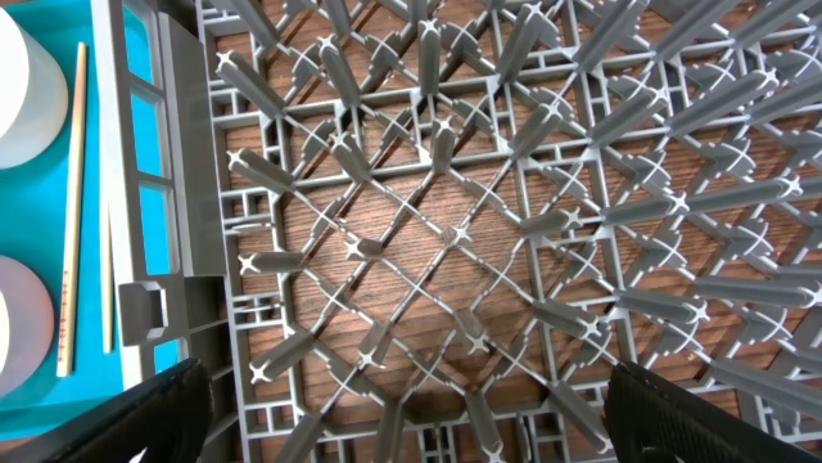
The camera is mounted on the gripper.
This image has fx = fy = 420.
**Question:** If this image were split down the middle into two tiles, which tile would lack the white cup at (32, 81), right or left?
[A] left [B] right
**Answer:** B

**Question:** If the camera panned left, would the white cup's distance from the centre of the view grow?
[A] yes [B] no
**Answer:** B

